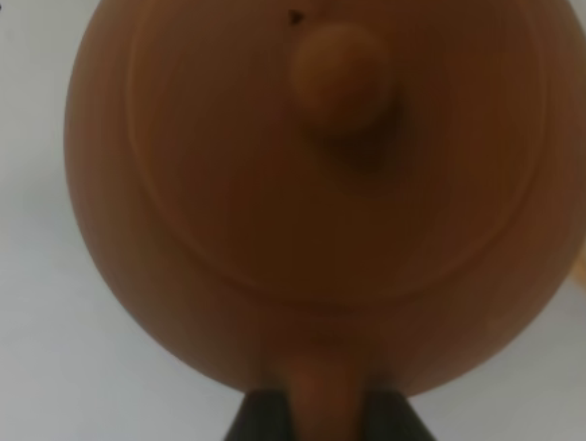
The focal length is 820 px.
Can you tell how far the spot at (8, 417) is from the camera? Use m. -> 0.270 m
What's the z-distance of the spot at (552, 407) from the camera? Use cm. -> 22.6 cm
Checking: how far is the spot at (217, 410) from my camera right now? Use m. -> 0.257 m
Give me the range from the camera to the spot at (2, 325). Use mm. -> 259 mm
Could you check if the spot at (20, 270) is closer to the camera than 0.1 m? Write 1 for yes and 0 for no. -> 0
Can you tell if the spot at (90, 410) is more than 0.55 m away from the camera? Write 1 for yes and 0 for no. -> 0
